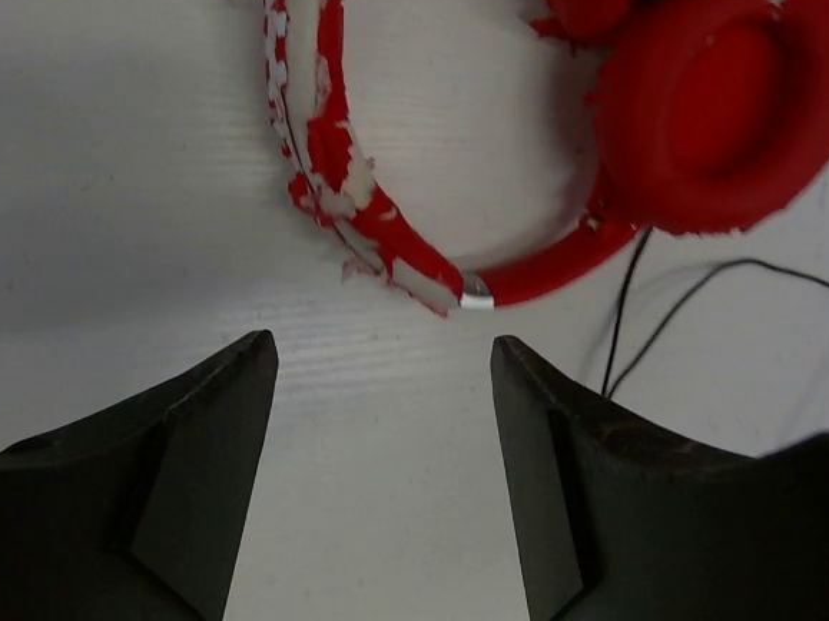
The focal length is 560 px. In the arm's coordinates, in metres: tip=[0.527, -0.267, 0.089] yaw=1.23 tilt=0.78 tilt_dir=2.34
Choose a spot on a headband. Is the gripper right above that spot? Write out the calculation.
Headband: pixel (338, 149)
Where the gripper would land: (317, 296)
Error right in the picture: about -0.003 m
Error up in the picture: about 0.052 m
Picture right, in the arm's axes = (cos(yaw), sin(yaw)) = (cos(1.23), sin(1.23)) = (0.334, 0.942)
Picture up, in the arm's axes = (-sin(yaw), cos(yaw)) = (-0.942, 0.334)
Move = error right * picture right + error up * picture up = -0.003 * (0.334, 0.942) + 0.052 * (-0.942, 0.334) = (-0.050, 0.015) m
Goal = tip + move = (0.527, -0.267) + (-0.050, 0.015) = (0.477, -0.252) m
Distance to move = sqrt((-0.050)^2 + 0.015^2) = 0.052 m
Lined up (within 0.02 m)? 0.052 >= 0.02, so no
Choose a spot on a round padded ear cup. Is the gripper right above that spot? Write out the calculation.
Round padded ear cup: pixel (720, 92)
Where the gripper would land: (317, 296)
Error right in the picture: about 0.129 m
Error up in the picture: about 0.072 m
Picture right, in the arm's axes = (cos(yaw), sin(yaw)) = (cos(1.23), sin(1.23)) = (0.334, 0.942)
Picture up, in the arm's axes = (-sin(yaw), cos(yaw)) = (-0.942, 0.334)
Move = error right * picture right + error up * picture up = 0.129 * (0.334, 0.942) + 0.072 * (-0.942, 0.334) = (-0.025, 0.146) m
Goal = tip + move = (0.527, -0.267) + (-0.025, 0.146) = (0.502, -0.121) m
Distance to move = sqrt((-0.025)^2 + 0.146^2) = 0.148 m
Lined up (within 0.02 m)? 0.148 >= 0.02, so no
